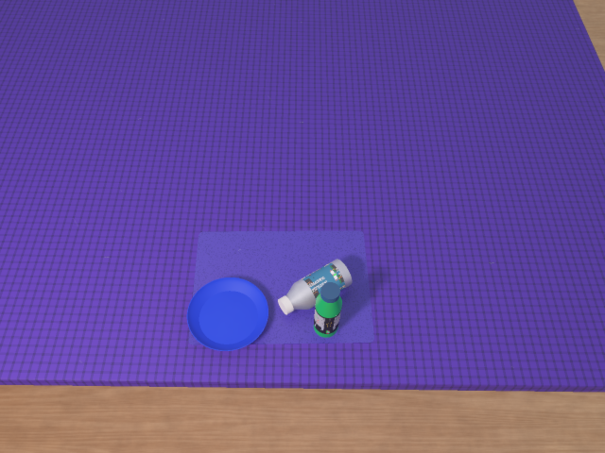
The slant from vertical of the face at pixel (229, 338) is 90°.
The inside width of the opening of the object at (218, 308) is 14 centimetres.
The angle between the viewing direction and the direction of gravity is 35°.
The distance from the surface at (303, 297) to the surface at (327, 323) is 7 centimetres.
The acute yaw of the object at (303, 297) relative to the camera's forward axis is 55°.
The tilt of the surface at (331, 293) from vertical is 89°.
